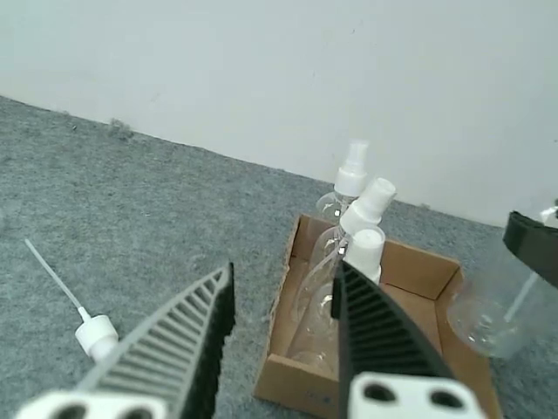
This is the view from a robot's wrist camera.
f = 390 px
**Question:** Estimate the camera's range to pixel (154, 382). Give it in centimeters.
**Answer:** 8.1

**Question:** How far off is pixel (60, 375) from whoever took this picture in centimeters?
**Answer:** 25.3

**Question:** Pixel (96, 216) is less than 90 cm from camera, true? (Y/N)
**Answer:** Y

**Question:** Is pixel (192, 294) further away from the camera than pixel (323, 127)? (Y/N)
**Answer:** N

